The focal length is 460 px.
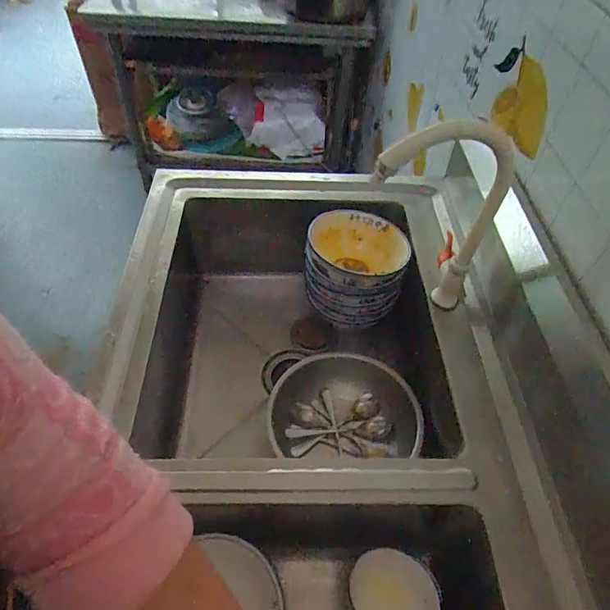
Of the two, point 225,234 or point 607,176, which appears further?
point 225,234

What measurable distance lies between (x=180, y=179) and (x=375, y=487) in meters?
0.66

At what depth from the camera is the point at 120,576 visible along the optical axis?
0.981ft

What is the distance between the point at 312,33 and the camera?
1455 mm

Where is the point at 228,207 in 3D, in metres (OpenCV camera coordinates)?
(-0.150, -0.190, 0.908)

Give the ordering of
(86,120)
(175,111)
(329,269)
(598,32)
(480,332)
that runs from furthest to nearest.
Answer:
(86,120) → (175,111) → (329,269) → (480,332) → (598,32)

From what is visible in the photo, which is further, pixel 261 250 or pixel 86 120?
pixel 86 120

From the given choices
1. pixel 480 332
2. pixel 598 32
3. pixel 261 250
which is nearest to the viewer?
pixel 598 32

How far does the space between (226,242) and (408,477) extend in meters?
0.60

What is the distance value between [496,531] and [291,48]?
1.58m

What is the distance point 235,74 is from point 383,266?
122.6cm

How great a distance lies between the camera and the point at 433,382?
2.577 feet

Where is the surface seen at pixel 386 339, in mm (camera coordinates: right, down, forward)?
(145, 62, 825)

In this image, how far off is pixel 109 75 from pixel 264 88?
1.818 ft

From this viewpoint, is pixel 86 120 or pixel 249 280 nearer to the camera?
pixel 249 280

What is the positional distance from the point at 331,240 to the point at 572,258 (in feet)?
1.34

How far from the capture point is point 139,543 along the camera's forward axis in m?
0.30

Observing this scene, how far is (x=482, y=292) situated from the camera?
0.69 m

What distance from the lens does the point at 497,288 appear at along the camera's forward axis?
26.56 inches

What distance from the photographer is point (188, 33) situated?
1.39m

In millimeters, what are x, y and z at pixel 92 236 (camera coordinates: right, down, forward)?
(-870, -280, 1897)

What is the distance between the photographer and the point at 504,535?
0.52m

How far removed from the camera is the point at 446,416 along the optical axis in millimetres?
768
